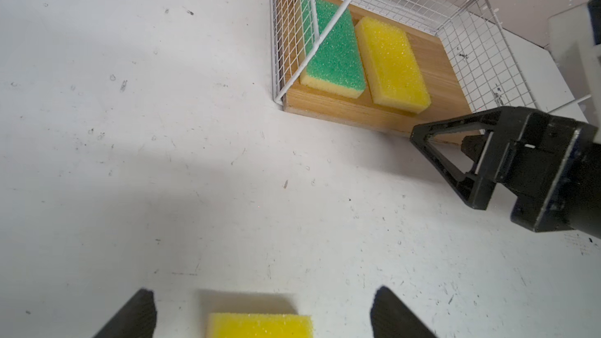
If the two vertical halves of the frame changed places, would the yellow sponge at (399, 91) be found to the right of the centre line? no
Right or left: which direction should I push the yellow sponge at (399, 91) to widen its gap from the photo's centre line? right
